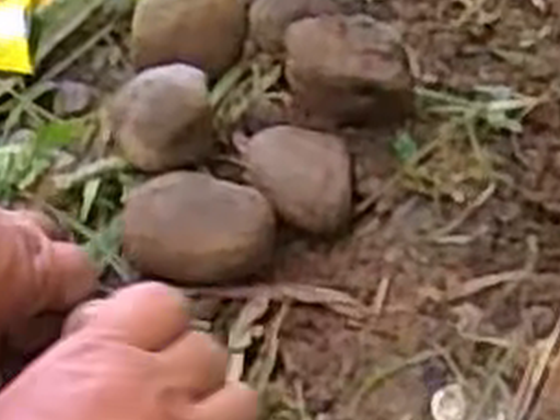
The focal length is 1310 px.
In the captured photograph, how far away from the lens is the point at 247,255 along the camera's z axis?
1.769 feet

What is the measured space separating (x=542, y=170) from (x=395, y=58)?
3.15 inches

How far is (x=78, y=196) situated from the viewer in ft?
1.835

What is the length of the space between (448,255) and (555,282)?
4.5cm

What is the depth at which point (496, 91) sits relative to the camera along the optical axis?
0.582m

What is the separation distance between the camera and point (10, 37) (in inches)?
23.50

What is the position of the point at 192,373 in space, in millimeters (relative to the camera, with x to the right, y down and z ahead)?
(-29, 54, 435)

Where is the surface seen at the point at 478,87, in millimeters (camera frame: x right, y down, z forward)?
(89, -55, 587)

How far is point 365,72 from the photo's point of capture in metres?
0.559

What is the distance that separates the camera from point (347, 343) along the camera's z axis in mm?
537

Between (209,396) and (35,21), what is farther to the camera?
(35,21)

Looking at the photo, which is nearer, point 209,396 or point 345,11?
point 209,396

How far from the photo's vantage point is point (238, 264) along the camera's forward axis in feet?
1.778

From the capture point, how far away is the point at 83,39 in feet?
2.040

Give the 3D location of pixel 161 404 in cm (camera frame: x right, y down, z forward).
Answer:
(-3.8, 6.1, 41.9)

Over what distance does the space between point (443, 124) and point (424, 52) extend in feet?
0.156

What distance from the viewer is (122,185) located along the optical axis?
0.563 metres

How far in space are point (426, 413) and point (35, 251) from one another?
0.166m

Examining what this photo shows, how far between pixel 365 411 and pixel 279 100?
5.86 inches

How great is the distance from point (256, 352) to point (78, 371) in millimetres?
129
